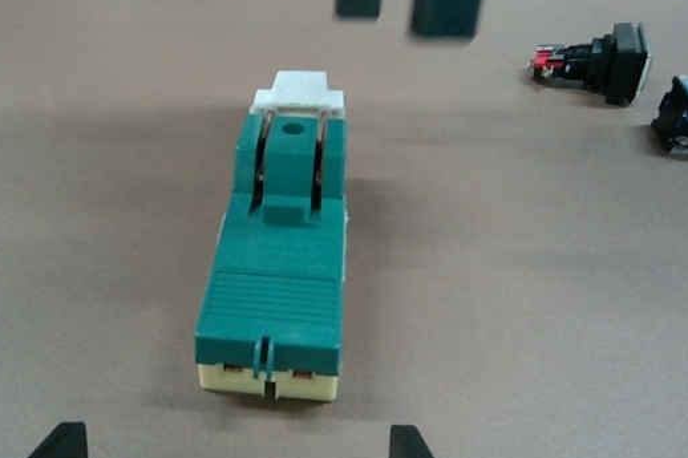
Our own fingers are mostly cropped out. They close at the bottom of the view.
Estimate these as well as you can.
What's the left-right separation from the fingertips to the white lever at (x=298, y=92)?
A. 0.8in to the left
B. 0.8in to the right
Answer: B.
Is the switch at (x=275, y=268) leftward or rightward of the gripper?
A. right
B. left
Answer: A.
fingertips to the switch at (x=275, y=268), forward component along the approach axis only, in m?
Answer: 0.007m
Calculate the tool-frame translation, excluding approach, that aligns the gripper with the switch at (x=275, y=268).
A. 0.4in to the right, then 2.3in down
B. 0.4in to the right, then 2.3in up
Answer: B.
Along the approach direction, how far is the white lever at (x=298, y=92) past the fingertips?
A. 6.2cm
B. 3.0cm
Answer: A.
